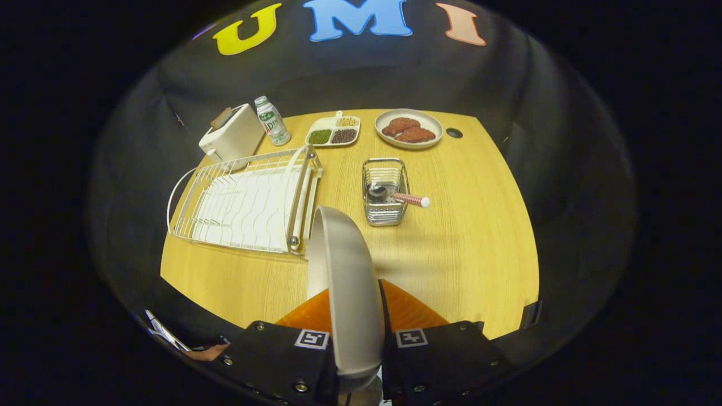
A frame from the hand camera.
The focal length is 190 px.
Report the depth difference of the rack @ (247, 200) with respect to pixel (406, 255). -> 10.0 centimeters behind.
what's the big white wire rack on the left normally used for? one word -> Drying
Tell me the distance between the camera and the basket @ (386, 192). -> That's 35.5 centimeters.
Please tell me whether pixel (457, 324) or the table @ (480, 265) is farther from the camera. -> That would be the table @ (480, 265).
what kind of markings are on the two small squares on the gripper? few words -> black-and-white square tag patterns
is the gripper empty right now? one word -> No
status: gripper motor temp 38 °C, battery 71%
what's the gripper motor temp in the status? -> The gripper motor is at 38 °C.
